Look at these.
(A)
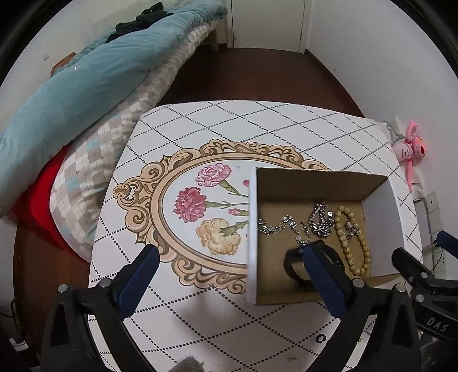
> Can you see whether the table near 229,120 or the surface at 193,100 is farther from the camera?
the surface at 193,100
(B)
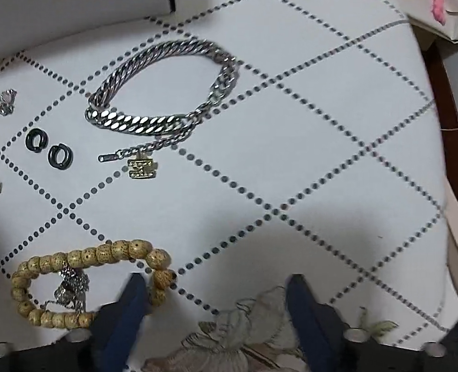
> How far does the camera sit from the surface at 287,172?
about 5.5 in
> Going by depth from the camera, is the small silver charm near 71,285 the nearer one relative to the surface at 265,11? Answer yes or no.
yes
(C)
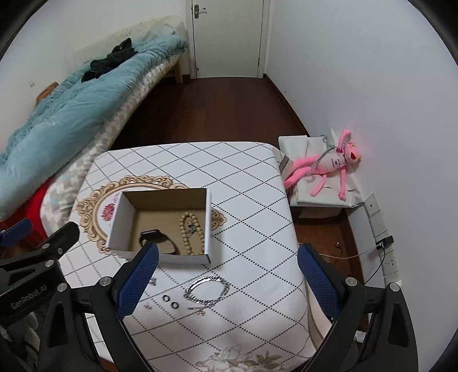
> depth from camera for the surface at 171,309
about 10.0 in
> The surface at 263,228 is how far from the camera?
about 13.7 in
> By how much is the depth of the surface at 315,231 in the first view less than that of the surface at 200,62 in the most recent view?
60.5 in
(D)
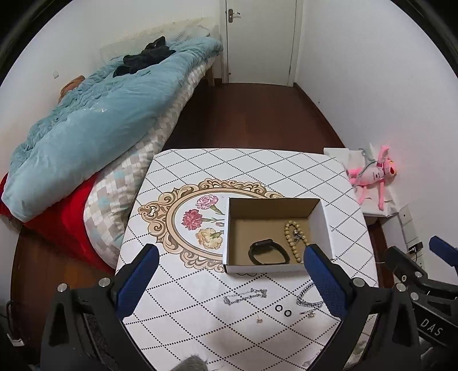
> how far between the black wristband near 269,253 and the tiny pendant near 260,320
about 5.2 in
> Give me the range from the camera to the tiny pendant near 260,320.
about 9.6 in
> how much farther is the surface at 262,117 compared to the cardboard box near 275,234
about 42.9 in
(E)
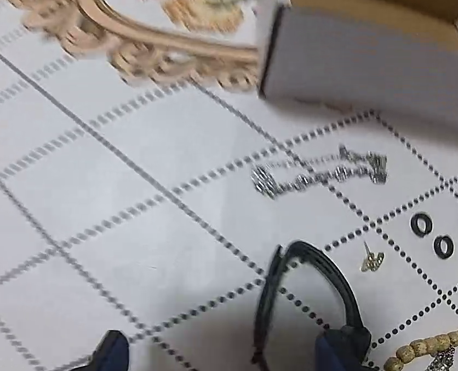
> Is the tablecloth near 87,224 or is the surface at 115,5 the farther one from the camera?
the surface at 115,5
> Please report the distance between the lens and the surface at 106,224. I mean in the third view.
about 13.4 in
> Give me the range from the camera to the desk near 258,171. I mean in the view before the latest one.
about 17.4 in
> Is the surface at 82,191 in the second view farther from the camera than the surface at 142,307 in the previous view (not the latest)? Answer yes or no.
no
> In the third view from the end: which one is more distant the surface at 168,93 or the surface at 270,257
the surface at 168,93
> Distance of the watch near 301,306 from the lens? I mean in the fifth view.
about 6.1 in
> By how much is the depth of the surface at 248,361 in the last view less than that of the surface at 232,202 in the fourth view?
6.8 in
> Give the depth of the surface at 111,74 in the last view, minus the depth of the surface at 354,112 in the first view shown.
-30.0 in
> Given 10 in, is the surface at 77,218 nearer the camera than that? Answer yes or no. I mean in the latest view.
yes
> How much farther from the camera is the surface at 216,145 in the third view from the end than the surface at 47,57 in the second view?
13.7 in
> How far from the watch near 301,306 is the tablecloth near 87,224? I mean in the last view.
about 4.5 in
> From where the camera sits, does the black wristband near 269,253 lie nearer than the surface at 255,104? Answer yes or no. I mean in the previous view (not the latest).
yes
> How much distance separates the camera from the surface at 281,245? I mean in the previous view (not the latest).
about 12.8 in
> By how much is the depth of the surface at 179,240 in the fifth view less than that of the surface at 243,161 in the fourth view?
11.9 in
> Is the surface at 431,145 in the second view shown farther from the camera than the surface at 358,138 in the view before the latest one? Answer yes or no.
no
